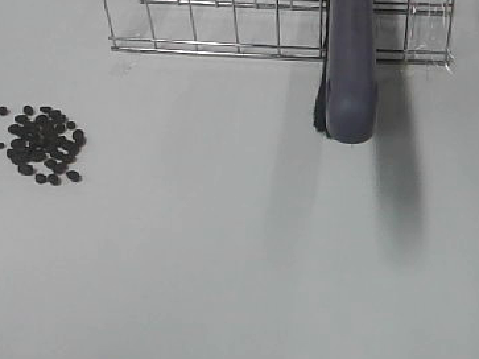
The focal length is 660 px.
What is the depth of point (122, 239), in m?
0.450
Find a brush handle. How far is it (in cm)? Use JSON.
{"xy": [351, 48], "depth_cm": 35.5}
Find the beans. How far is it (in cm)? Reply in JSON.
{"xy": [33, 143], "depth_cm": 50.9}
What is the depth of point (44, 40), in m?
0.593
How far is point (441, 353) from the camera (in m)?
0.397
